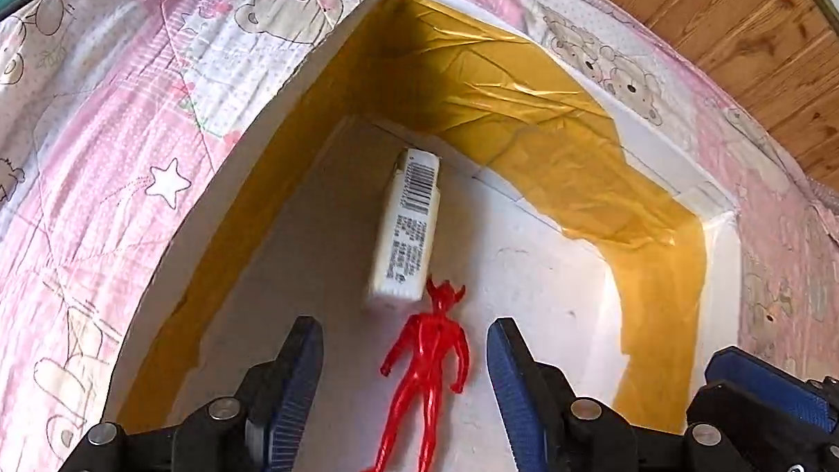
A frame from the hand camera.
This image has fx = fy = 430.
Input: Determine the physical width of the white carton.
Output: Somewhere near 25 millimetres.
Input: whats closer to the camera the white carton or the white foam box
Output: Looks like the white foam box.
